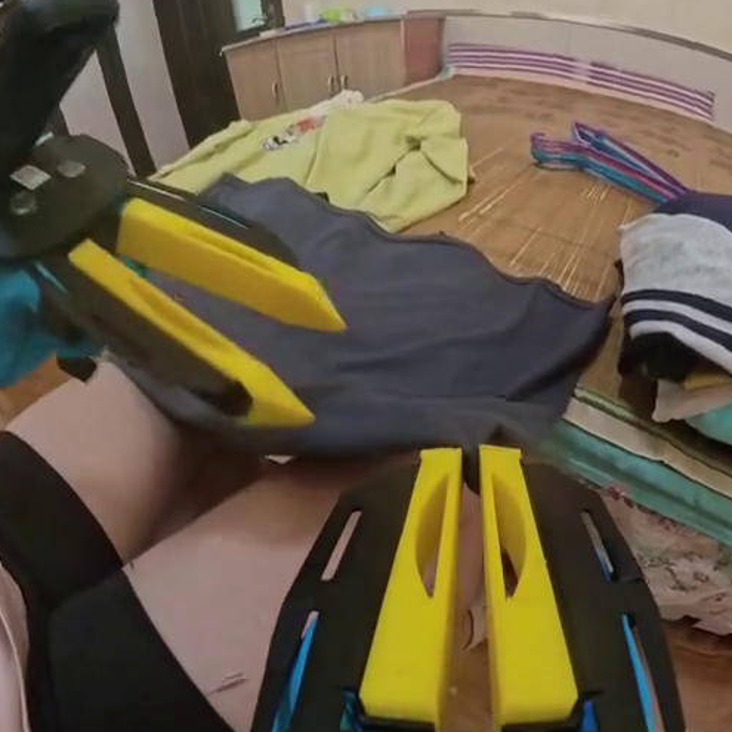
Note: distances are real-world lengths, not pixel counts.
How far would I have to move to get from the point at <416, 386> to the point at <354, 315> in a straight line? Tell me briefly.
Answer:
Somewhere around 119 millimetres.
Tell me the distance from the viewpoint to the point at <610, 651>. Tell me briefly.
Answer:
Around 49 millimetres.
Please determine whether the point at <672, 330> is closer to the camera than the point at <416, 386>.
Answer:
yes
